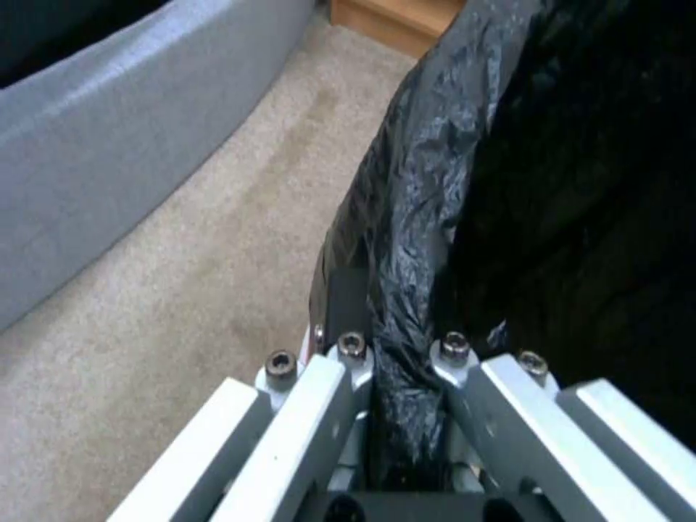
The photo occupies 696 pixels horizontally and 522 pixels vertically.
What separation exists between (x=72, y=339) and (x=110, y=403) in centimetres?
8.5

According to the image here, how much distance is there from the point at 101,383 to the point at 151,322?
0.241ft

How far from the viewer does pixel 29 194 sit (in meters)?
0.375

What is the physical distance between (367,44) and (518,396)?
84.5 centimetres

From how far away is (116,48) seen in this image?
1.369 ft

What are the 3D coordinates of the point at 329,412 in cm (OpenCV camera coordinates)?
(-0.4, 2.6, 7.9)

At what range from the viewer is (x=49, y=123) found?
14.42 inches

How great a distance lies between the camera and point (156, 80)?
450mm

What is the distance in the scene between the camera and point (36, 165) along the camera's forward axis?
371 mm

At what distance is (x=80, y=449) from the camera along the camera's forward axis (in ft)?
1.226

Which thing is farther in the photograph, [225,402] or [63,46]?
[63,46]

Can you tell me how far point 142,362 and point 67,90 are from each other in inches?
9.53

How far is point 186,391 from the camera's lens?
0.416m

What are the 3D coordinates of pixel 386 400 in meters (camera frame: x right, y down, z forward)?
(0.010, 0.028, 0.092)

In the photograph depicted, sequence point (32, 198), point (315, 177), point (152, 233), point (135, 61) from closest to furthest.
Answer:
point (32, 198) < point (135, 61) < point (152, 233) < point (315, 177)

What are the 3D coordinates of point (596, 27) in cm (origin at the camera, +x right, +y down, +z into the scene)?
(9.8, -6.8, 13.7)

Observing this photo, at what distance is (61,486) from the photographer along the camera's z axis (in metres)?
0.357

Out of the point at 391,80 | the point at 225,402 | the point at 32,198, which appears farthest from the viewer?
the point at 391,80

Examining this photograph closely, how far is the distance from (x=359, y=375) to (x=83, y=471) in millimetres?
416

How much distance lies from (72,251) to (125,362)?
0.426 ft

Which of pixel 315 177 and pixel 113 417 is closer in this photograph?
pixel 113 417

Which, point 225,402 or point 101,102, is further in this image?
point 101,102

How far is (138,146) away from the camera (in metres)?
0.463
